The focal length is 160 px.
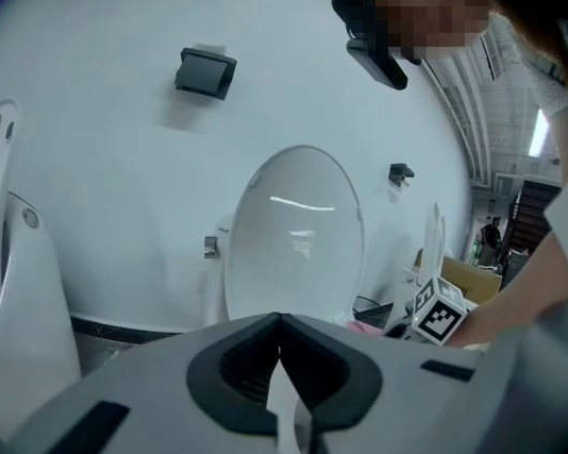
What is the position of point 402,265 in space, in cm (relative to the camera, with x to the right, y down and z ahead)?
(103.0, 31.9, 119.7)

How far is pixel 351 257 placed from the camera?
39.7 centimetres

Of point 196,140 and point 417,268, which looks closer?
point 196,140

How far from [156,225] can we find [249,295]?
0.405m

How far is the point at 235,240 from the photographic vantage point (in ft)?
0.882

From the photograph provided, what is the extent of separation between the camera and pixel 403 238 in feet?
3.631

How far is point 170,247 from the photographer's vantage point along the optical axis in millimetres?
466

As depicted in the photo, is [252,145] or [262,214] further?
[252,145]

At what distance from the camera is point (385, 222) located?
3.094 ft

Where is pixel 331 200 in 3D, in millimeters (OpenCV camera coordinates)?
(112, -63, 371)

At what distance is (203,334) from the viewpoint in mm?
66

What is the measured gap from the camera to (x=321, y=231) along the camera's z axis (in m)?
0.357

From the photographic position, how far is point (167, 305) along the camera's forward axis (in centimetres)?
48.3

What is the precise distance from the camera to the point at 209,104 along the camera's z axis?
1.426 feet

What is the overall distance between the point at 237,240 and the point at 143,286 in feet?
1.622

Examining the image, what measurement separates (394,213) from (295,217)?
972mm

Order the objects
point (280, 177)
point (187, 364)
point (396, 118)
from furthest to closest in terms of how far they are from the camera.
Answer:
1. point (396, 118)
2. point (280, 177)
3. point (187, 364)

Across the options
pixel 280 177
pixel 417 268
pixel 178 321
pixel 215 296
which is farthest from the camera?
pixel 417 268

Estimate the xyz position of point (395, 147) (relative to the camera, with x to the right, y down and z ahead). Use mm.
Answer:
(716, -521, 874)

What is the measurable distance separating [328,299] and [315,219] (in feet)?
0.652

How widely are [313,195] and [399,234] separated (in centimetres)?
107.6

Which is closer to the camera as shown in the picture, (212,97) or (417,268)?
(212,97)

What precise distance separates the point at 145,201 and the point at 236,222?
0.392 meters
